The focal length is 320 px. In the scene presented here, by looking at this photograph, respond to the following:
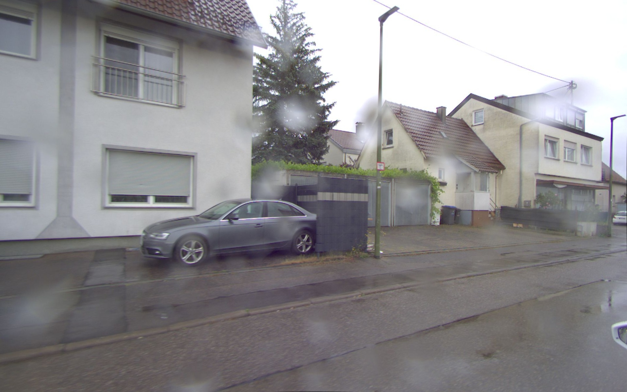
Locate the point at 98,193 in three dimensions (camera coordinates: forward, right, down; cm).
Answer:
(823, -556, -11)

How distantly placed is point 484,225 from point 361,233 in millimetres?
11961

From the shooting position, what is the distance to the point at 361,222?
8461mm

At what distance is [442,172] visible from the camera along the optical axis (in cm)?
1939

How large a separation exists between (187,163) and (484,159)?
19.2 m

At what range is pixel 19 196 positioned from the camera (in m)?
7.60

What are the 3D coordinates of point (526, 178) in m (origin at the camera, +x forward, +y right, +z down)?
(20.82, 13.63, -1.26)

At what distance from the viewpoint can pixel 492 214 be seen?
70.6 ft

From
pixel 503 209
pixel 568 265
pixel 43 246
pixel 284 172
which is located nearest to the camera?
pixel 43 246

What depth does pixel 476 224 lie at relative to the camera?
1794cm

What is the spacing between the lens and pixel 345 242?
833 cm

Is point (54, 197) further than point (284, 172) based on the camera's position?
No

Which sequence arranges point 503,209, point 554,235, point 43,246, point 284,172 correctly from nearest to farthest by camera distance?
1. point 43,246
2. point 284,172
3. point 554,235
4. point 503,209

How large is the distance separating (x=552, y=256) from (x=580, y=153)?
2088cm

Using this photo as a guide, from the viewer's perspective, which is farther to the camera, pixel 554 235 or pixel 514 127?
pixel 514 127

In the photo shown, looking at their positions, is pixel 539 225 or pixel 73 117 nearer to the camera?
pixel 73 117

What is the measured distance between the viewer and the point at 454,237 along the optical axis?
1237cm

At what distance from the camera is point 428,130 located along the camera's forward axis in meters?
20.2

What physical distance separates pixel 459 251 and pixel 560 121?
2056 cm

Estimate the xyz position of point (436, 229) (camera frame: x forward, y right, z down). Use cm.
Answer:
(1450, 543, 134)

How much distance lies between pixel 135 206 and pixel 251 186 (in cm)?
371

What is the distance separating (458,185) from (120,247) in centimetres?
1868

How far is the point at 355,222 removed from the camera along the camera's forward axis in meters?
8.40
